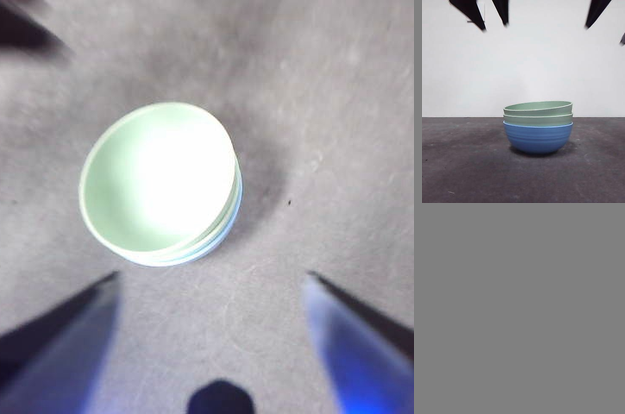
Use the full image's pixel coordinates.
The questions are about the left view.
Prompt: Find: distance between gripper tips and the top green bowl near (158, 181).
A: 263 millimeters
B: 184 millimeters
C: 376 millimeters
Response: A: 263 millimeters

